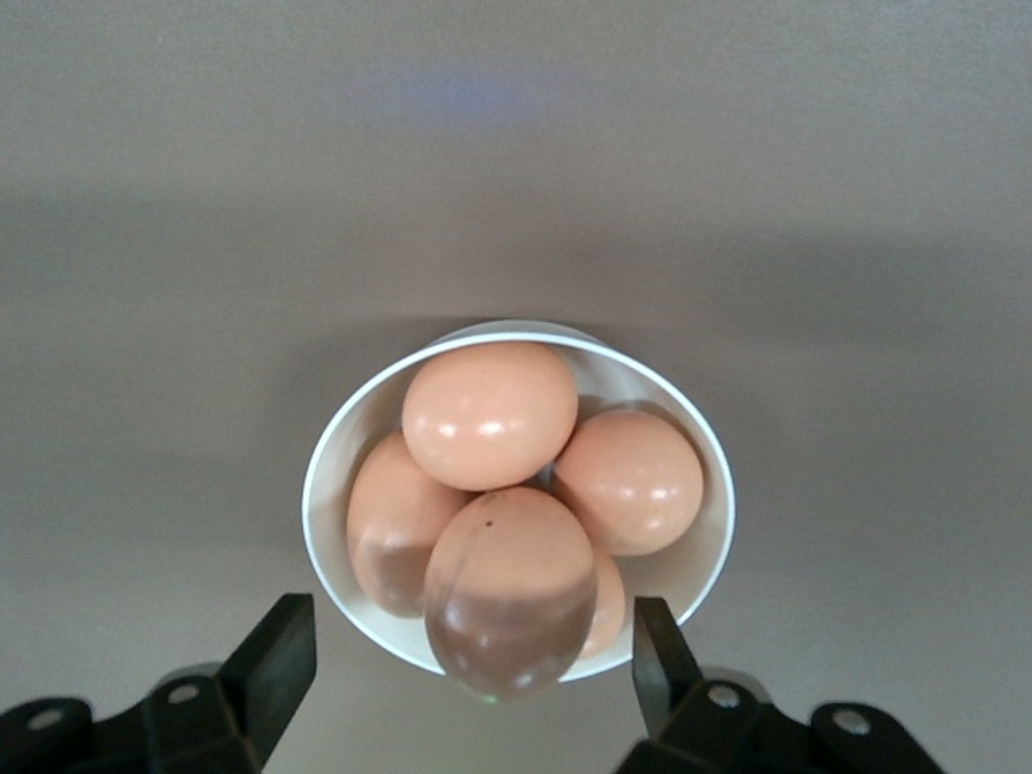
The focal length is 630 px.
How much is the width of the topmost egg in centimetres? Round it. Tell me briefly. Approximately 4cm.
